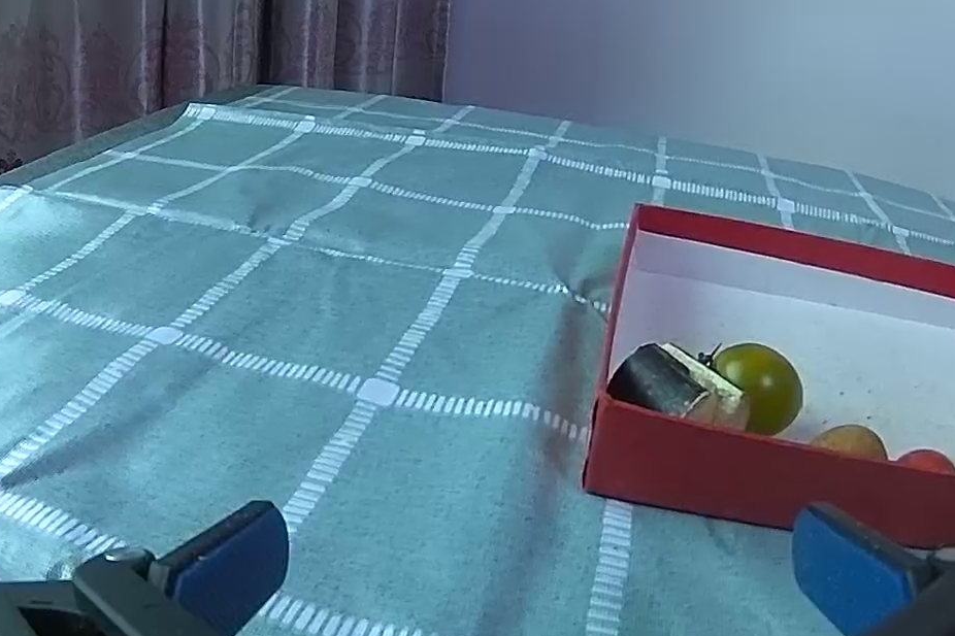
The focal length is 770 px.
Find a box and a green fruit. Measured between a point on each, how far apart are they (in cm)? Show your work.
Box: at (903, 345), depth ≈ 34.3 cm
Green fruit: at (771, 388), depth ≈ 24.8 cm
Difference across the image ≈ 9.9 cm
Depth difference = 34.3 - 24.8 = 9.5 cm
Total distance = √(difference across the image² + depth difference²) = √(9.9² + 9.5²) = 13.7 cm
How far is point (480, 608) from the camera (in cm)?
18.0
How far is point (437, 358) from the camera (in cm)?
28.7
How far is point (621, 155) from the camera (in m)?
0.608
